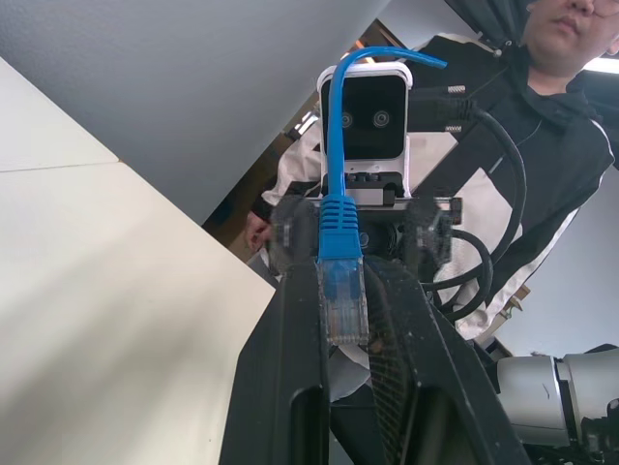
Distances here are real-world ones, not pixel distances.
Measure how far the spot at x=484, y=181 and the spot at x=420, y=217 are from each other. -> about 679 millimeters
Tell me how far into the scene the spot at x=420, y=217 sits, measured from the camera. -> about 163 millimeters
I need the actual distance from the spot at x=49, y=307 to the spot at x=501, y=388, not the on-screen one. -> about 360 millimeters
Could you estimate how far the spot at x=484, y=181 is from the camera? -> about 763 millimeters
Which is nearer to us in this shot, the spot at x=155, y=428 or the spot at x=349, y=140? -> the spot at x=349, y=140
